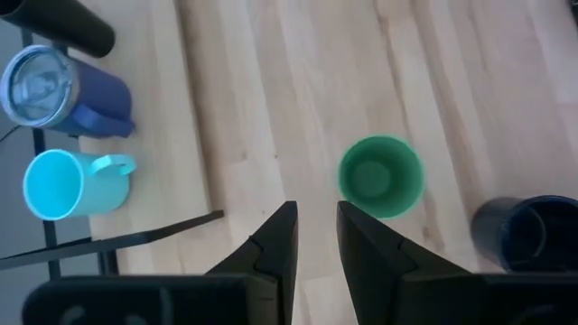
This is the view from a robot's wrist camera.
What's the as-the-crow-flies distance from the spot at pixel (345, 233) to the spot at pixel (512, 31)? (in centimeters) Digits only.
45.4

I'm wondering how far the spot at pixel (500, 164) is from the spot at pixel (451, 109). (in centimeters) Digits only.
9.5

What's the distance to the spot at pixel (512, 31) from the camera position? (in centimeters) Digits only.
38.8

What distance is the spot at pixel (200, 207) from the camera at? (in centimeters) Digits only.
40.4

